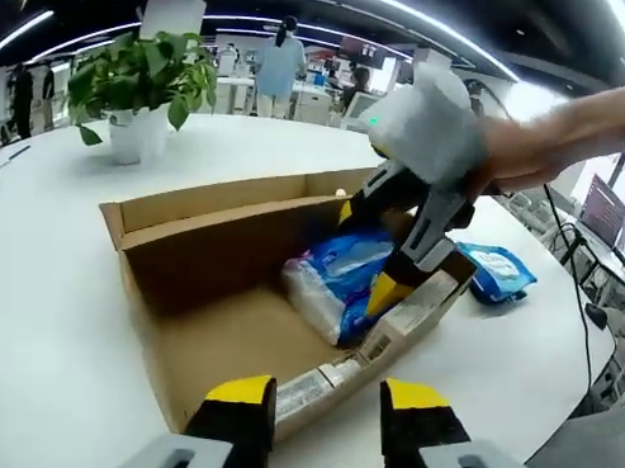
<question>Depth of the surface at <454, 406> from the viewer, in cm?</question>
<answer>19.2 centimetres</answer>
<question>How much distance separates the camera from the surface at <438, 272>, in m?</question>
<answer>0.259 metres</answer>
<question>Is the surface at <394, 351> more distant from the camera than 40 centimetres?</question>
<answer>No</answer>
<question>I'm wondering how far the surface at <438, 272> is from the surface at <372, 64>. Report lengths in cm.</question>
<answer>325.3 centimetres</answer>
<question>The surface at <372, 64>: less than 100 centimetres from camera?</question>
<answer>No</answer>
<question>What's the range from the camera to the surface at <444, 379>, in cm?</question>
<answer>21.8 centimetres</answer>
